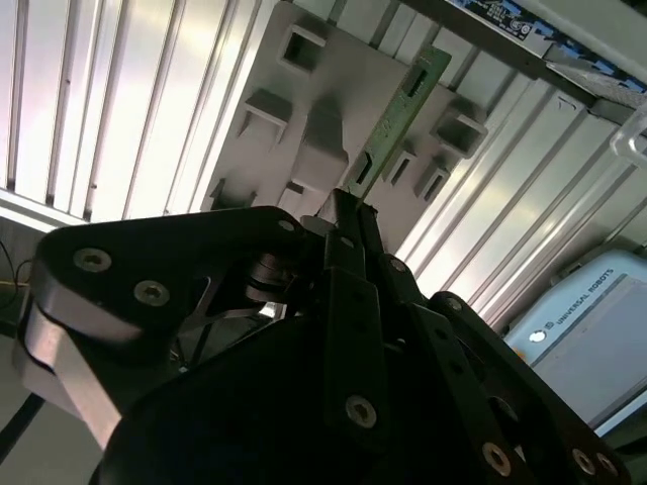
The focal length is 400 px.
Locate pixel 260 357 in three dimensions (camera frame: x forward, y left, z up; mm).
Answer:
(76, 12, -22)

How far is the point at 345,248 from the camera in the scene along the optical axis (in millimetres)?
123

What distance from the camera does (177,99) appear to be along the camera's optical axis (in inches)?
14.43

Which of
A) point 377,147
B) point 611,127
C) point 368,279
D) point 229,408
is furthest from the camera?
point 611,127

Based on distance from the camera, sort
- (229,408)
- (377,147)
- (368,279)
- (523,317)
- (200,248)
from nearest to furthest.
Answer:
(229,408) → (200,248) → (368,279) → (377,147) → (523,317)

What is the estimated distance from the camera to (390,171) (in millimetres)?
363

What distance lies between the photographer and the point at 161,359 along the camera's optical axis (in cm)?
7.3

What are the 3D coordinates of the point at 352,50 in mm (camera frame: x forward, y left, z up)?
(335, -25, 159)

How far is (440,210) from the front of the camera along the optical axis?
0.41m

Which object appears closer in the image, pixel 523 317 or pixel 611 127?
pixel 611 127

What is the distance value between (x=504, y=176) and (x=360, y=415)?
38.2 cm

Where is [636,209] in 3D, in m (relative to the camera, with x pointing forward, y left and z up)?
(0.406, -0.323, 0.031)

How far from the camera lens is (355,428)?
0.203 ft

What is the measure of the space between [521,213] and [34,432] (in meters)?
1.91

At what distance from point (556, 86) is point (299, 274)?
0.34 metres

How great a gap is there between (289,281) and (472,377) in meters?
0.06

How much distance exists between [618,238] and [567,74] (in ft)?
0.67

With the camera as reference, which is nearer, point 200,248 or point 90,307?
point 90,307

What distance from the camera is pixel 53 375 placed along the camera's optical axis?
3.11 inches

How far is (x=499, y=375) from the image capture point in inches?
4.06

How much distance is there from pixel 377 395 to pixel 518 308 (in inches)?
18.44

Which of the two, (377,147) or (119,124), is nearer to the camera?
(377,147)

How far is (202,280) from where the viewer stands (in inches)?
3.87
